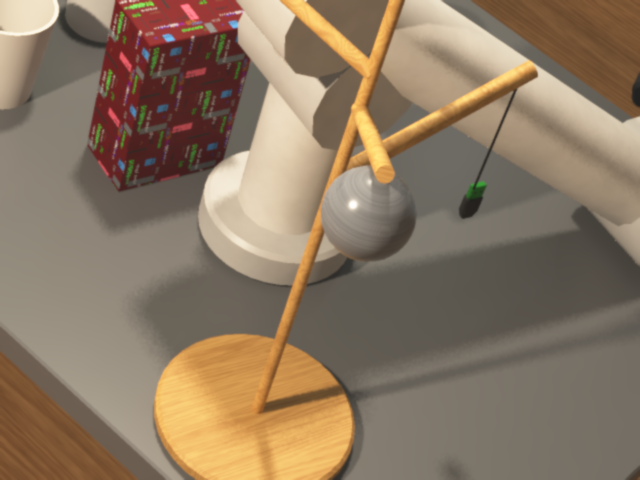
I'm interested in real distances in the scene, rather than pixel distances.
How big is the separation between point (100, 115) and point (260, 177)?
0.158 m

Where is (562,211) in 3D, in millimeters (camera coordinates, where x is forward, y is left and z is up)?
(1565, -222, 26)

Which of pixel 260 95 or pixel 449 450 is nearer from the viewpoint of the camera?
pixel 449 450

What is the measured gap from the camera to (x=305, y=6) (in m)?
1.059

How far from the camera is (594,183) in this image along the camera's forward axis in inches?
56.22

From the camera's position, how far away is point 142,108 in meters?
1.382

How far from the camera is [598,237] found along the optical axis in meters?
1.552

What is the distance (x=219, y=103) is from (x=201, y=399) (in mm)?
273

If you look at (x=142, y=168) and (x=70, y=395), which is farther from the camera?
(x=142, y=168)

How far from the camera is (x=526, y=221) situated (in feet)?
5.065

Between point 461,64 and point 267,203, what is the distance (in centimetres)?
20.5

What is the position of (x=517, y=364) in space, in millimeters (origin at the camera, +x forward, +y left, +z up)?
(1417, -164, -103)

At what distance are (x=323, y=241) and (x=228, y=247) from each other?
0.260 feet

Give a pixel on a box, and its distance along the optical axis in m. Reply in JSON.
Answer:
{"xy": [167, 89], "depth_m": 1.382}

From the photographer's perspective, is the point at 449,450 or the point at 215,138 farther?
the point at 215,138

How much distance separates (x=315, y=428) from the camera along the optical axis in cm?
130.0

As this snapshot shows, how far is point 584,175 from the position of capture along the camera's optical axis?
4.648ft

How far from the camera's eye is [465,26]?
4.273 ft

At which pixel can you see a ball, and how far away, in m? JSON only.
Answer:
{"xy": [368, 215], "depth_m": 0.980}
